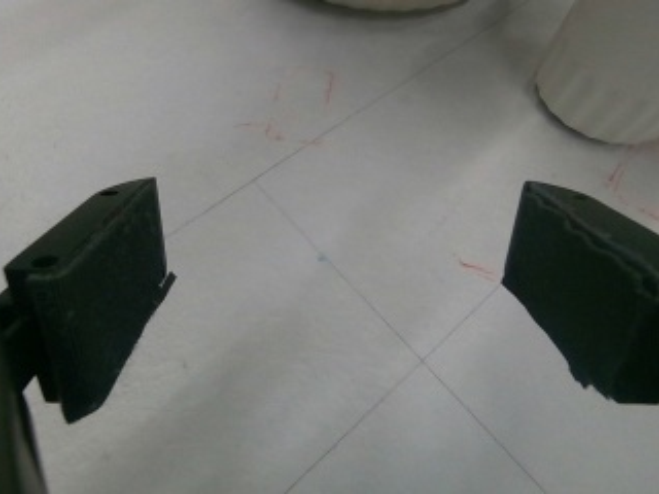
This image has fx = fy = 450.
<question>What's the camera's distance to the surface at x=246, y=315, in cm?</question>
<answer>15 centimetres</answer>
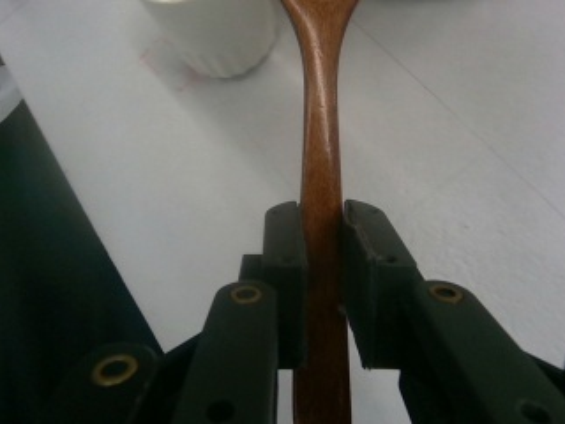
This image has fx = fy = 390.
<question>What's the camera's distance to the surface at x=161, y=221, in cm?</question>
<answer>23 centimetres</answer>
